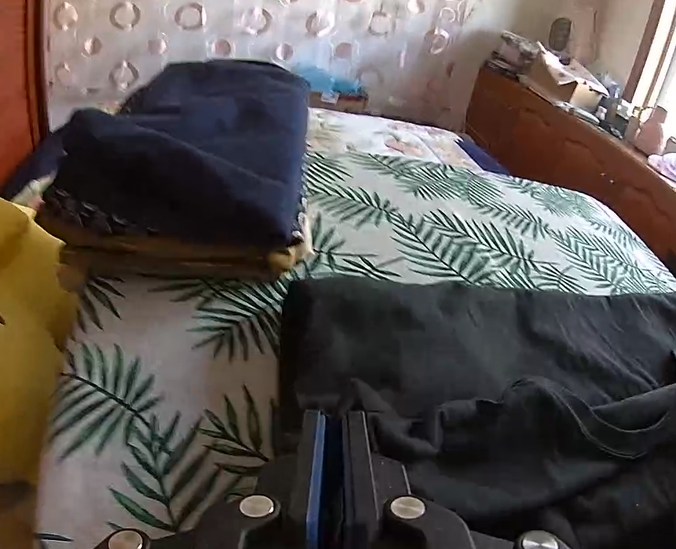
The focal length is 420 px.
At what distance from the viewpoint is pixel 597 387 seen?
9.40 inches

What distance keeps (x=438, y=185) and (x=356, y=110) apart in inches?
59.38

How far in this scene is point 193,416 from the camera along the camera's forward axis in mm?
191

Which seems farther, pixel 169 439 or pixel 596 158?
pixel 596 158

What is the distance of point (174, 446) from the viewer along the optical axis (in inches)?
6.94

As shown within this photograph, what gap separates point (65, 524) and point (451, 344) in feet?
0.707

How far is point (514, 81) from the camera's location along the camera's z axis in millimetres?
1800

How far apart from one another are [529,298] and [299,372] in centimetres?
19.1

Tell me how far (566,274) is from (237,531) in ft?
1.275

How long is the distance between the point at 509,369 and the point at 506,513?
94mm

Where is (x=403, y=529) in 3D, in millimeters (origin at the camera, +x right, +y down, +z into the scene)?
(12, 45, 66)

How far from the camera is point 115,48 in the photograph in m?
1.572

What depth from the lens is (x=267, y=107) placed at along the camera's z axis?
0.313 metres

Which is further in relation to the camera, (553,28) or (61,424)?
(553,28)

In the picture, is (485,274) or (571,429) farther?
(485,274)

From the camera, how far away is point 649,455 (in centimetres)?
17.7

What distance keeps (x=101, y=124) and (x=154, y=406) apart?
0.515ft

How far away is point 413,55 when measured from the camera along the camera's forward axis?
188.9cm

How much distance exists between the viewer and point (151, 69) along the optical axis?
1.685 meters

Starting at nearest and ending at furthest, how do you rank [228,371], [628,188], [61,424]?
[61,424] → [228,371] → [628,188]

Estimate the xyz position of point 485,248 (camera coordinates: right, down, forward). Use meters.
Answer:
(0.133, -0.026, 0.369)

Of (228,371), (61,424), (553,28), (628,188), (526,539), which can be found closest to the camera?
(526,539)

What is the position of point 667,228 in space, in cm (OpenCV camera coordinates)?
(109.4, -19.0, 110.4)
